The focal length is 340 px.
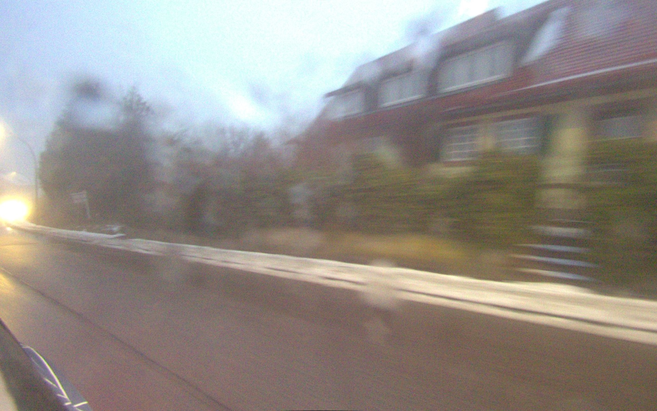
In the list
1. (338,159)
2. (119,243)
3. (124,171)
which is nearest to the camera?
(338,159)

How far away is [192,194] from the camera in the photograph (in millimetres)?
12087

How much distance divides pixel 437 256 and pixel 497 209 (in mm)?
1428

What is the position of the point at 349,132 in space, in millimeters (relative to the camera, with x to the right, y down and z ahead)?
(726, -1952, 9586)

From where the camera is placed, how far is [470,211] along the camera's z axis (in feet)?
20.2

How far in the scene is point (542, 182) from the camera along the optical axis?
6.24 m

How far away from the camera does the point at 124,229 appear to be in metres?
16.3

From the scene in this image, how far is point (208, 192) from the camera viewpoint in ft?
37.8

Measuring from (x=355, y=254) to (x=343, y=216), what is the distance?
0.89m

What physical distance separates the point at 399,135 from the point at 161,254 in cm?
836

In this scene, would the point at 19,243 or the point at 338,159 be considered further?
the point at 19,243

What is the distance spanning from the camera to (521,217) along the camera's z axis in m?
5.87

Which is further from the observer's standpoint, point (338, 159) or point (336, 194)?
point (338, 159)

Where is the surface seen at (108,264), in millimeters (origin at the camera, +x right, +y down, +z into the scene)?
(-5825, 1577, 9239)

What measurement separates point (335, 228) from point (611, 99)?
20.7ft

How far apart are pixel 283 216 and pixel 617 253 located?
6914mm

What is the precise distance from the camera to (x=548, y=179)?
6.20 metres

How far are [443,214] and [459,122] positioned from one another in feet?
14.7

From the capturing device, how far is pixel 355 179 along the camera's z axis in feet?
25.1

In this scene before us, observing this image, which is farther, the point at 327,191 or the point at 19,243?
the point at 19,243

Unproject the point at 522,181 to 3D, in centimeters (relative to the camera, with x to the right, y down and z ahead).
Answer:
(336, -38, 575)

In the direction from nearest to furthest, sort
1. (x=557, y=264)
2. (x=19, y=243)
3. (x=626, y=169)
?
(x=626, y=169)
(x=557, y=264)
(x=19, y=243)

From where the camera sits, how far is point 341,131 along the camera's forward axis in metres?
9.74
